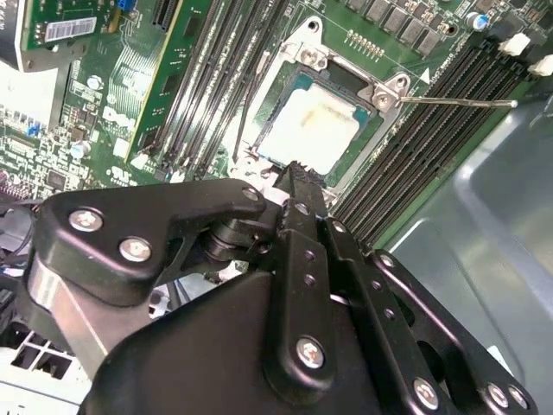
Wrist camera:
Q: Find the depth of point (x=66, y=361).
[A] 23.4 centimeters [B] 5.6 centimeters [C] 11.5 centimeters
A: A
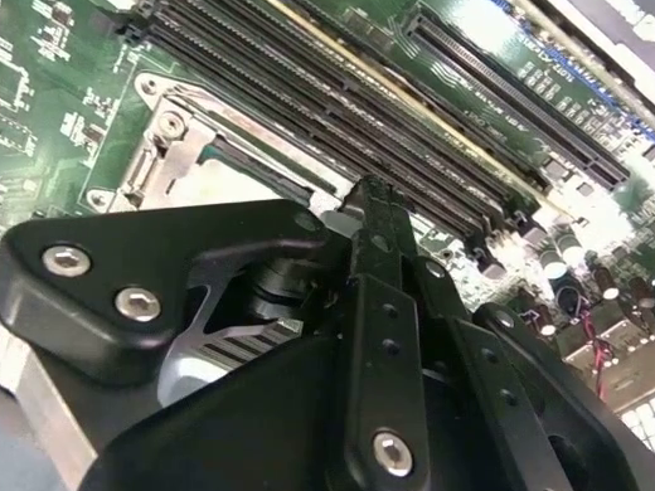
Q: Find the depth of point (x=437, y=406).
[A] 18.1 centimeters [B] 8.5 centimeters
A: B
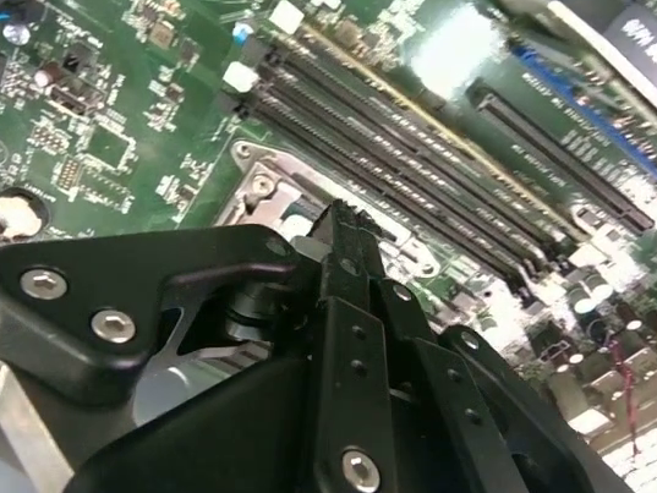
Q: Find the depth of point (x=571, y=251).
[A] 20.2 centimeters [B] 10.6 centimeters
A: A
